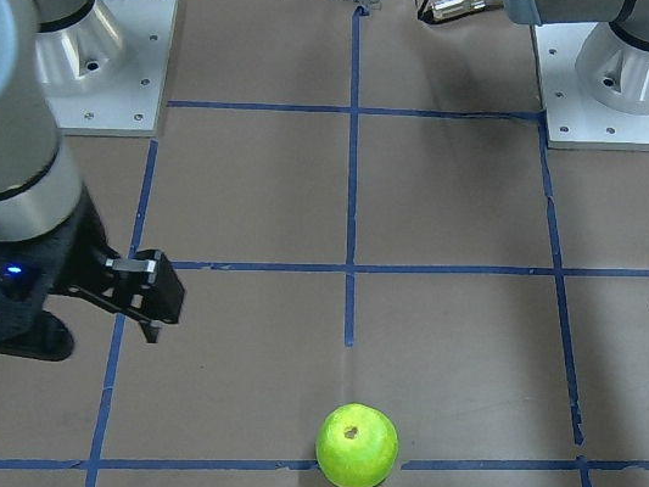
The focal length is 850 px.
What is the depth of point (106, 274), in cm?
56.3
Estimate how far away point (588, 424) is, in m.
0.888
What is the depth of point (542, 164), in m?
1.062
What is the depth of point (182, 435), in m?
0.860
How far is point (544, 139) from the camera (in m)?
1.080
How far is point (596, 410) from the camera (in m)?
0.895
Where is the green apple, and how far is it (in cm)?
(357, 446), 79.1 cm
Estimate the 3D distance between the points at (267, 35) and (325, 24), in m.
0.081
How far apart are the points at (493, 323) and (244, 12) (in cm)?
58.4
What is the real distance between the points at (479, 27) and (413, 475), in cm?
65.5
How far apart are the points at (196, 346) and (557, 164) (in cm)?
49.6
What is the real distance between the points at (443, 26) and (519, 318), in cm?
46.5
